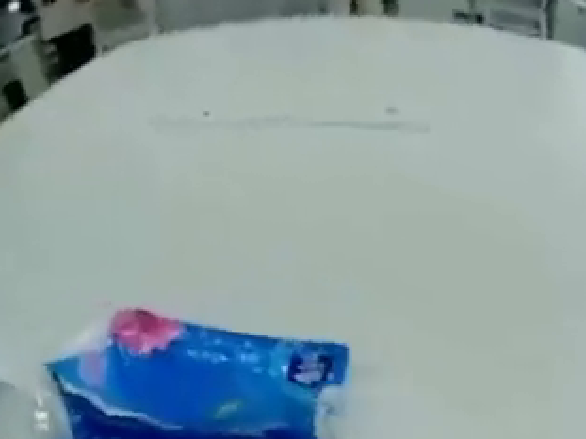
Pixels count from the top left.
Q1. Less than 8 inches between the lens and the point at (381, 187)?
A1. no

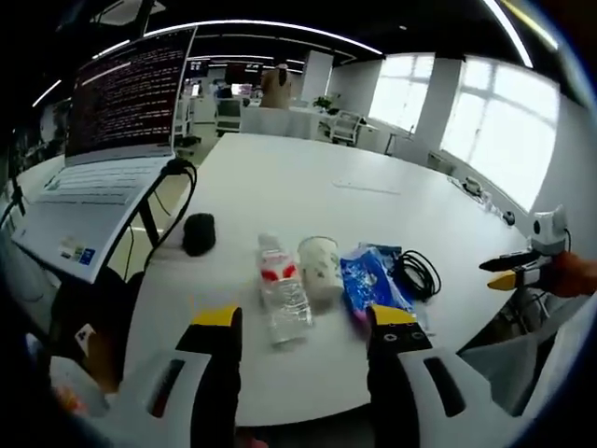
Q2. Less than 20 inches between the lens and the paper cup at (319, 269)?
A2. yes

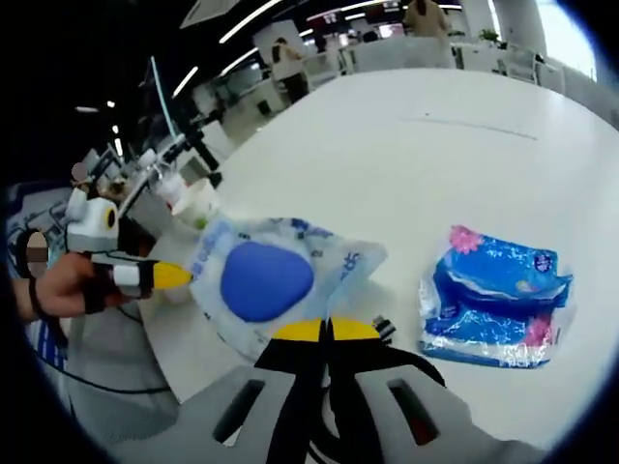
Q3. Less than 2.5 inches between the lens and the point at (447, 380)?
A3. no

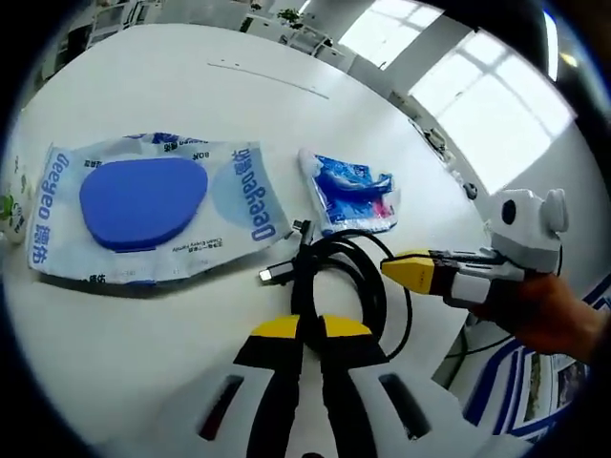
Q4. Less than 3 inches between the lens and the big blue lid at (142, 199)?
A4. no

